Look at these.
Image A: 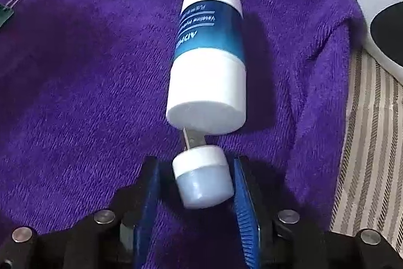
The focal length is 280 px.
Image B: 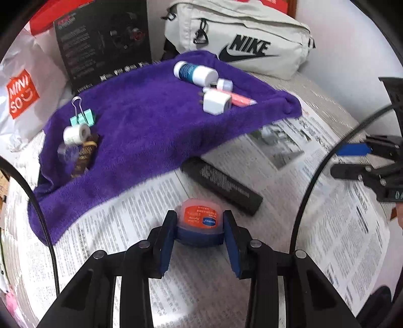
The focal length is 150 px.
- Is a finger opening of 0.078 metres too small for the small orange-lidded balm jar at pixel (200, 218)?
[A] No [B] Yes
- [A]
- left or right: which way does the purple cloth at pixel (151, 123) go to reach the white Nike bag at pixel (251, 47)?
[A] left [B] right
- [B]
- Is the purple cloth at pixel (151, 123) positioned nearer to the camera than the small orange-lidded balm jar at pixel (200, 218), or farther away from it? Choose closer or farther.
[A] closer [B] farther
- [B]
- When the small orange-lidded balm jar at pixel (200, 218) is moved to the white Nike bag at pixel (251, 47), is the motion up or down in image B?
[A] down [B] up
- [B]
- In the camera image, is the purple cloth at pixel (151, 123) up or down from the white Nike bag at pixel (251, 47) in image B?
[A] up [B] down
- [B]
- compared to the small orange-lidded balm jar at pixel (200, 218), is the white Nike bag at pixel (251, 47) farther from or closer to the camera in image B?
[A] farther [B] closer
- [A]
